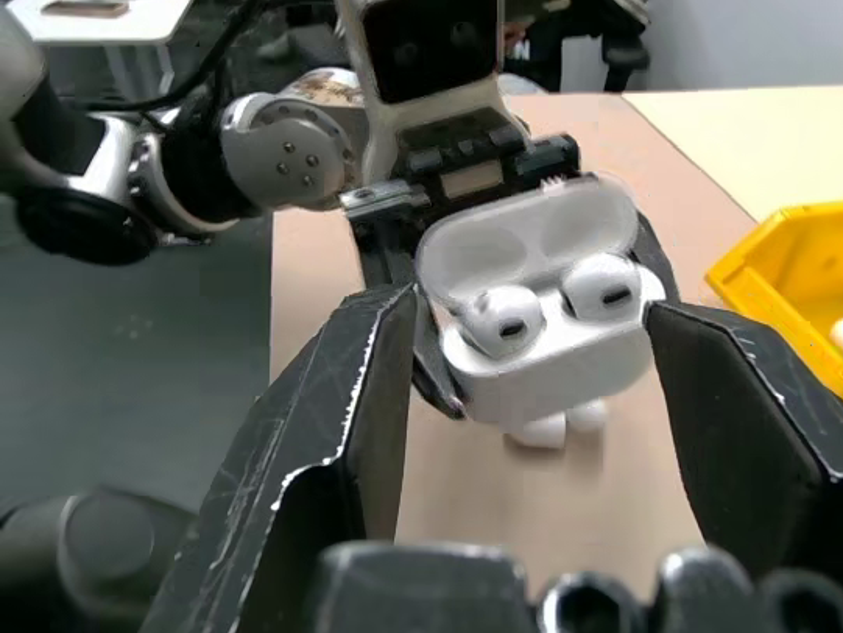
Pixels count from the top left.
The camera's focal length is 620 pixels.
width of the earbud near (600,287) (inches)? 0.7 inches
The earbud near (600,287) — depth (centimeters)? 13.4 centimeters
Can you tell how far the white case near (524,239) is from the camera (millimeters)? 140 millimeters
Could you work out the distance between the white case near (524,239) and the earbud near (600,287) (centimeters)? 2.0 centimeters
